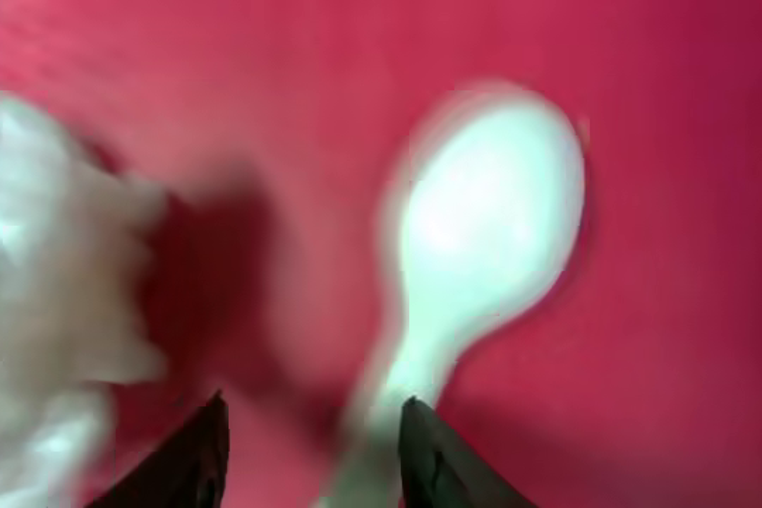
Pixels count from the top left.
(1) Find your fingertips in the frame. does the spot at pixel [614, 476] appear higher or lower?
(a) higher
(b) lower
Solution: b
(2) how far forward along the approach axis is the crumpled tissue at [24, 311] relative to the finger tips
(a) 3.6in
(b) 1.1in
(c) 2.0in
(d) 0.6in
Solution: d
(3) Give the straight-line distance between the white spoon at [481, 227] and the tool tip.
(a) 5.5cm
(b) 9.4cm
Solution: a
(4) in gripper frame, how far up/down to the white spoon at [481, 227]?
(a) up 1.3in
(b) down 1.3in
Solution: a
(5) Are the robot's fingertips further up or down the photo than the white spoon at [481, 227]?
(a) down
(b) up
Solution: a
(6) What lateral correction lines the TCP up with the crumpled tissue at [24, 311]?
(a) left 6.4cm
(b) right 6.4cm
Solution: a
